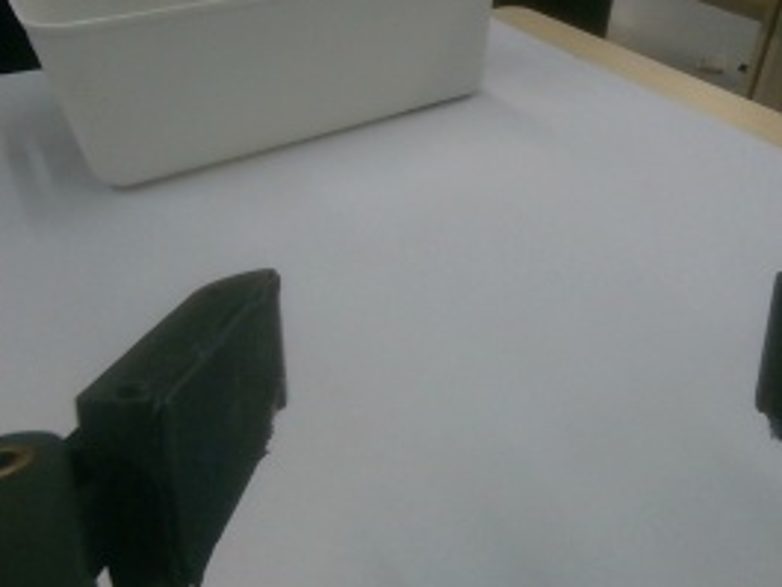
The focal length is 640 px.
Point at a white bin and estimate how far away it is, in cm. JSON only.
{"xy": [216, 57], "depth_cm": 34.2}
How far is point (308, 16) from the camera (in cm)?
35.9
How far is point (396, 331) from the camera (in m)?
0.28
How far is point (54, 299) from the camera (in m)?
0.29
